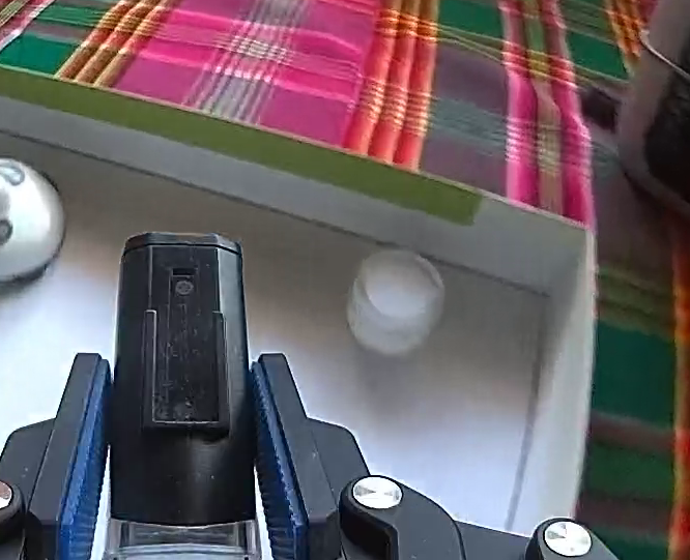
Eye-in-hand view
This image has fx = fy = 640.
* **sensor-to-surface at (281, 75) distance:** 26.6 centimetres
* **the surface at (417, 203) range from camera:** 20.0 centimetres
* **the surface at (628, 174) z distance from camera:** 25.5 centimetres
